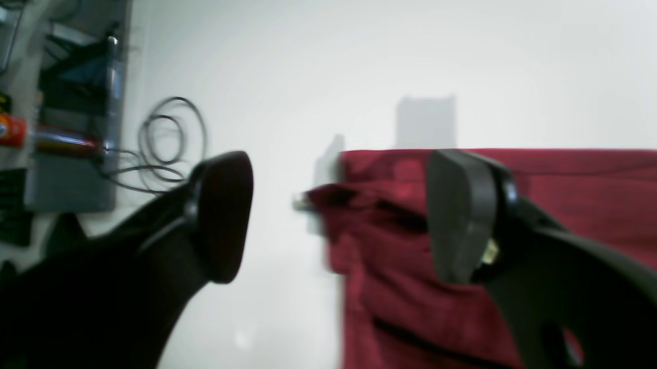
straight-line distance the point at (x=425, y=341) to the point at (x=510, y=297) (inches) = 5.9
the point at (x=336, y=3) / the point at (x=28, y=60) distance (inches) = 25.6
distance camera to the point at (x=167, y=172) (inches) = 14.6
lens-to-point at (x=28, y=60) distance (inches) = 23.7
